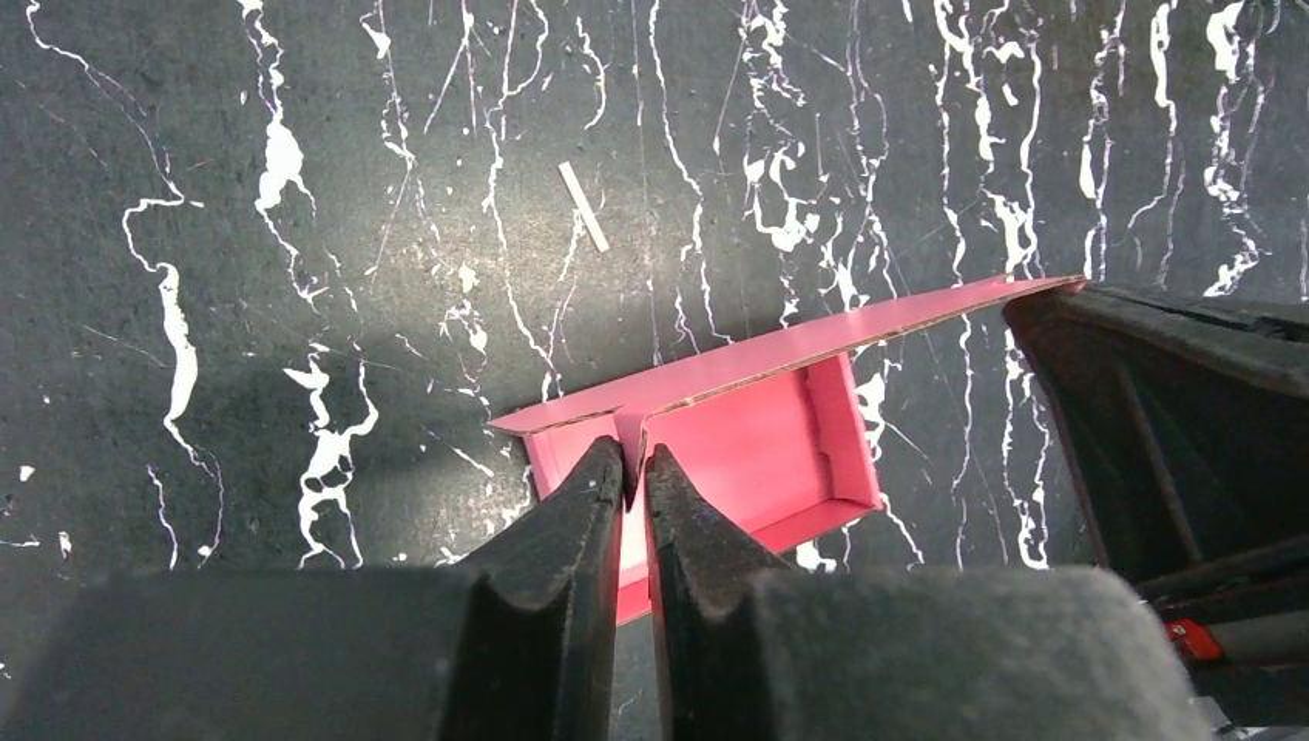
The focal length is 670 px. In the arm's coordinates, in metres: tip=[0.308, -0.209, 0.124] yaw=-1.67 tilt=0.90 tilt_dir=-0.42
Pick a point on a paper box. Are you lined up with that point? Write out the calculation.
Paper box: at (747, 408)
Where the gripper would land, going straight down: (541, 419)
Offset right in the picture ≈ 0.089 m
Offset up in the picture ≈ 0.000 m
Picture right, in the arm's axes = (cos(yaw), sin(yaw)) = (cos(-1.67), sin(-1.67)) = (-0.099, -0.995)
Picture up, in the arm's axes = (-sin(yaw), cos(yaw)) = (0.995, -0.099)
Move = offset right · picture right + offset up · picture up = 0.089 · (-0.099, -0.995) + 0.000 · (0.995, -0.099) = (-0.009, -0.089) m
New position = tip + move = (0.308, -0.209) + (-0.009, -0.089) = (0.299, -0.298) m
Distance to move = √((-0.009)² + (-0.089)²) = 0.089 m
Lined up (within 0.02 m)? 0.089 ≥ 0.02, so no
